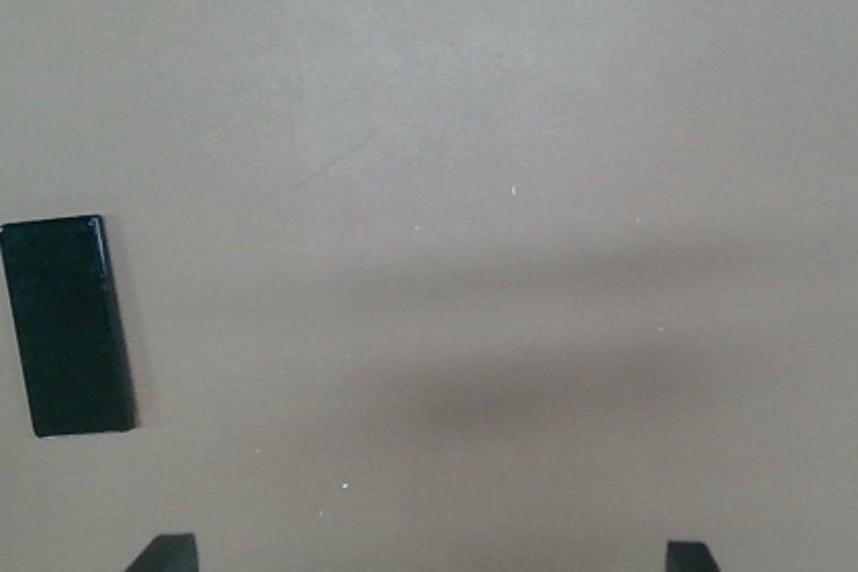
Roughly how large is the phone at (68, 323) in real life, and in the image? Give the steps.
Actual size ≈ 15.5 cm
Edge pixels: (49, 220), (88, 432)
Apparent size = √((88 - 49)² + (432 - 220)²) = 216 px
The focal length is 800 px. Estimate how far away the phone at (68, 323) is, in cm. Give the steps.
Depth = focal length × actual size / apparent size = 800 × 15.5 / 216 = 57.4 cm
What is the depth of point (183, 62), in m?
0.540
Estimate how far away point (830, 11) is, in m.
0.534
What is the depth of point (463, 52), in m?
0.539
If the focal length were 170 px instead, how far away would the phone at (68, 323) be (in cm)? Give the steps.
Depth = focal length × actual size / apparent size = 170 × 15.5 / 216 = 12.2 cm
